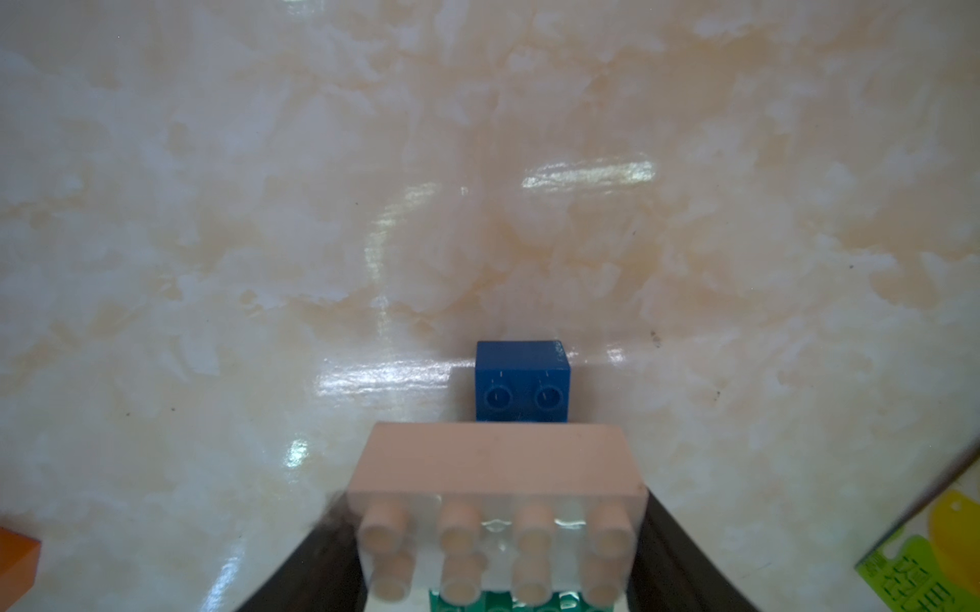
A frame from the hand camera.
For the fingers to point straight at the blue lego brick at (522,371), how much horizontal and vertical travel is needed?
Right 1.0 cm, then up 2.1 cm.
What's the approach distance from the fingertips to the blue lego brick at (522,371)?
Approximately 2.5 cm.
